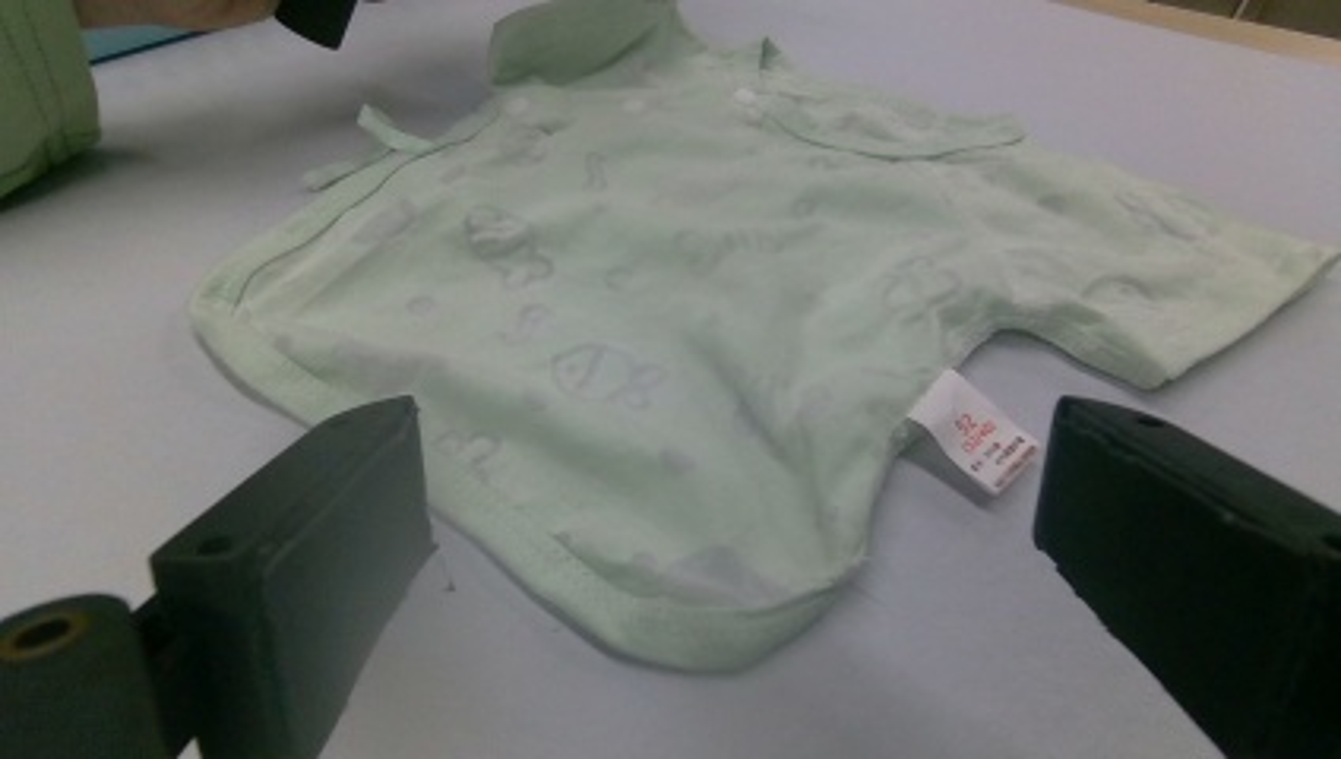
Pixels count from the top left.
To be in the horizontal centre of the wrist-camera image, the little white care label would need to be nudged to the left.
In image terms, the vertical direction the fabric at pixel [668, 276] must move to reach the little white care label is down.
direction to move the little white care label to reach the fabric at pixel [668, 276], left or right: left
